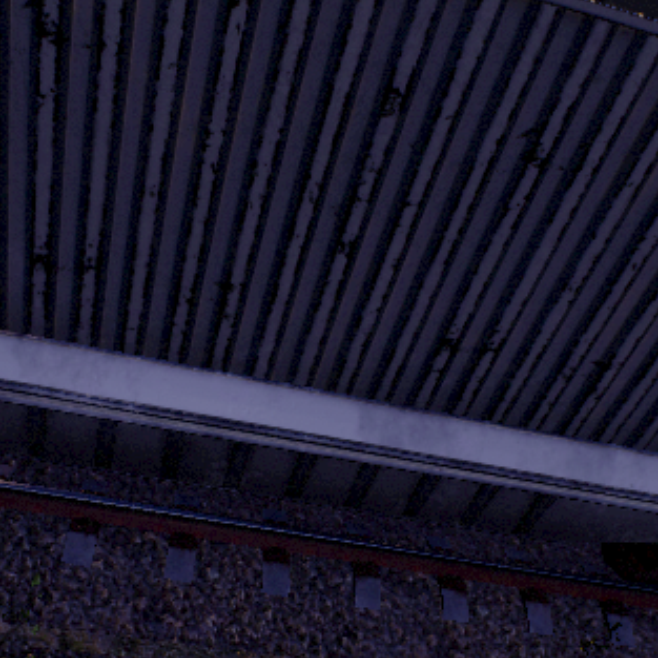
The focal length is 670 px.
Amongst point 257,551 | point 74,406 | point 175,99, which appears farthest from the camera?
point 257,551

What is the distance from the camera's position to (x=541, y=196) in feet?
13.1

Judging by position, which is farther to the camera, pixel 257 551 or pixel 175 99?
pixel 257 551

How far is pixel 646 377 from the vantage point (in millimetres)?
4690

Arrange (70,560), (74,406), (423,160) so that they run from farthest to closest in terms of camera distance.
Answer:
(70,560) > (74,406) > (423,160)

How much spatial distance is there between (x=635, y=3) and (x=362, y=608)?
680 cm

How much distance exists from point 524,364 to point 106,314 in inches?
106

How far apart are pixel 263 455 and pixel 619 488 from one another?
2557mm

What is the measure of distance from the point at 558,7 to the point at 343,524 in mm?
4089

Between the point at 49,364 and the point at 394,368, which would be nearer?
the point at 49,364

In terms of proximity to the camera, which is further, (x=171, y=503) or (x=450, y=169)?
(x=171, y=503)

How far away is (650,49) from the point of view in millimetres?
3659

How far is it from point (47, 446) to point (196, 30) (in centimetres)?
273

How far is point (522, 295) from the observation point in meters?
4.27

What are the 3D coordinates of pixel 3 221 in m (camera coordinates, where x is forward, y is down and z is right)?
(3.68, -0.58, -1.82)

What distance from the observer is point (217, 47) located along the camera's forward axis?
3403mm

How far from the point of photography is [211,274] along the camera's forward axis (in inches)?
157

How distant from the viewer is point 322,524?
578 centimetres

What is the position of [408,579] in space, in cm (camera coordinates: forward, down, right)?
(554, 214, 66)

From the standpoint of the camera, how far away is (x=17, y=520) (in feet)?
15.7

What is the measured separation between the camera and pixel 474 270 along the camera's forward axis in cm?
415

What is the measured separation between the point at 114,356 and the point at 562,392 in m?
2.97

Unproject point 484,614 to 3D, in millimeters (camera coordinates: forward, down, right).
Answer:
(5509, 2415, 1288)
